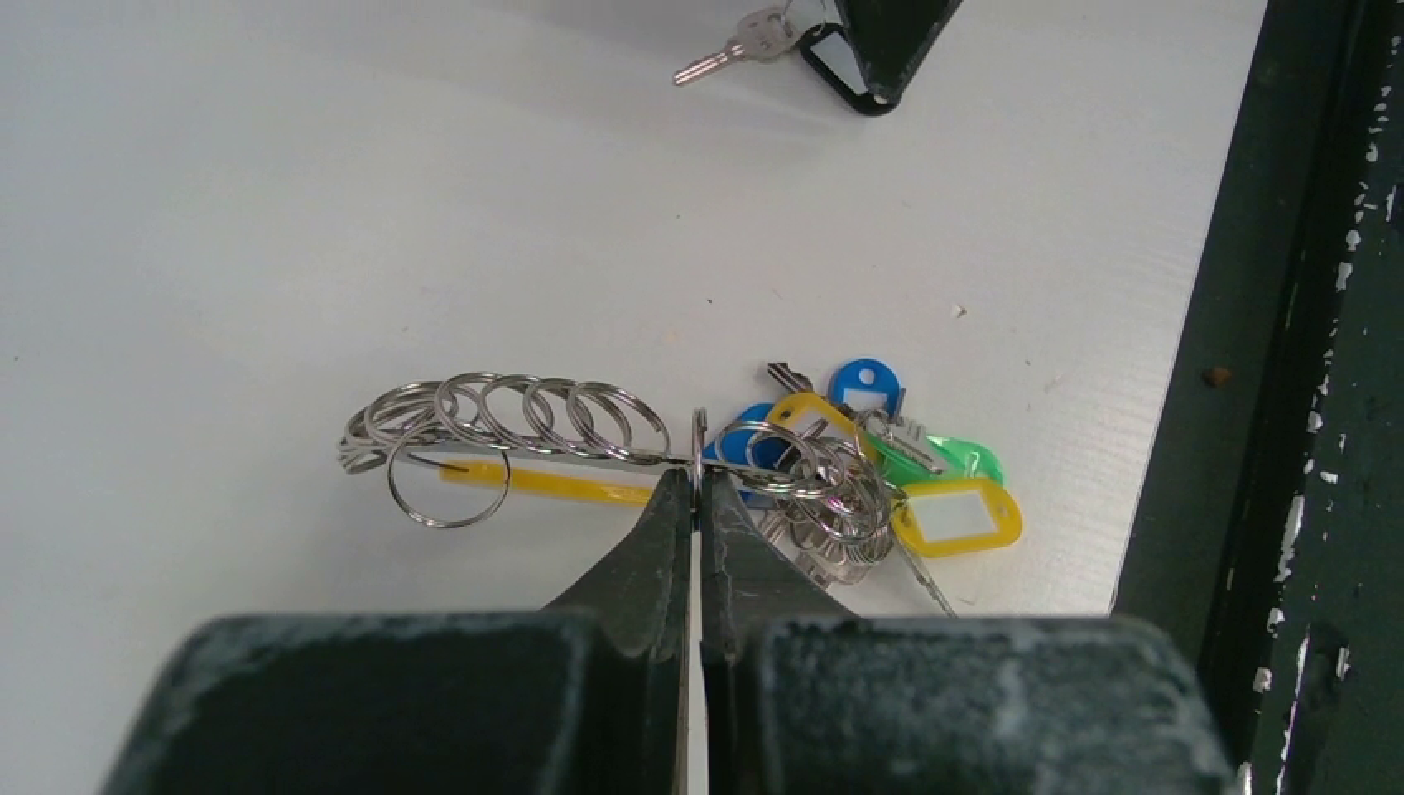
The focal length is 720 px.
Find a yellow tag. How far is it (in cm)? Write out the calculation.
Pixel: (932, 545)
Edge pixels: (953, 481), (960, 554)
Size in the image = √((960 - 953)² + (554 - 481)²) = 73 px
Physical size ≈ 2.2 cm
Depth = focal length · physical size / size in the image = 720 · 2.2 / 73 = 21.7 cm
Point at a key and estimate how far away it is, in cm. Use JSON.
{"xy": [767, 37], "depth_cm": 28.5}
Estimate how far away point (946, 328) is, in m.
0.242
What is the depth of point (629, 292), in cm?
25.9
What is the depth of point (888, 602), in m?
0.220
